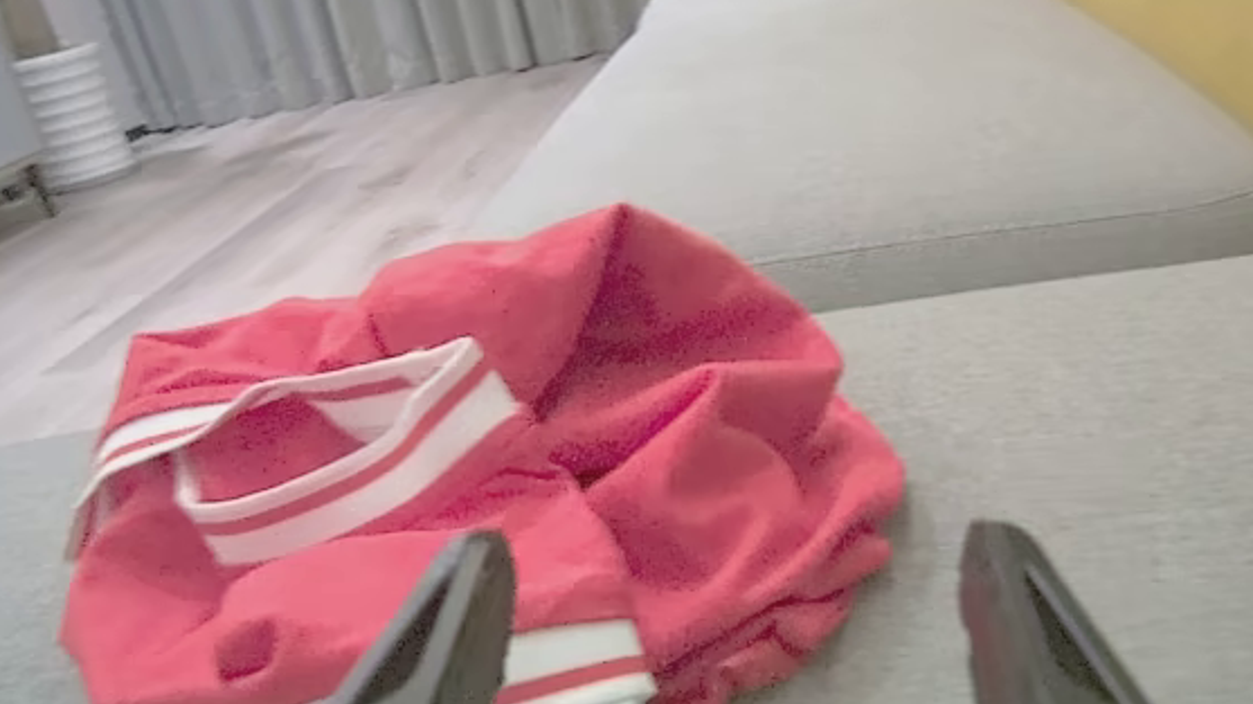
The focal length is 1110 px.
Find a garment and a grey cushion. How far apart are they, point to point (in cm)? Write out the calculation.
Garment: at (563, 387), depth ≈ 28.6 cm
Grey cushion: at (912, 133), depth ≈ 72.3 cm
Offset across the image ≈ 26.0 cm
Depth offset = 72.3 - 28.6 = 43.7 cm
Straight-line distance = sqrt(offset across the image^2 + depth offset^2) = sqrt(26.0^2 + 43.7^2) = 50.8 cm
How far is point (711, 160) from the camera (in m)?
0.740
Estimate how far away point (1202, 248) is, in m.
0.637
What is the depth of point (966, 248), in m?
0.640
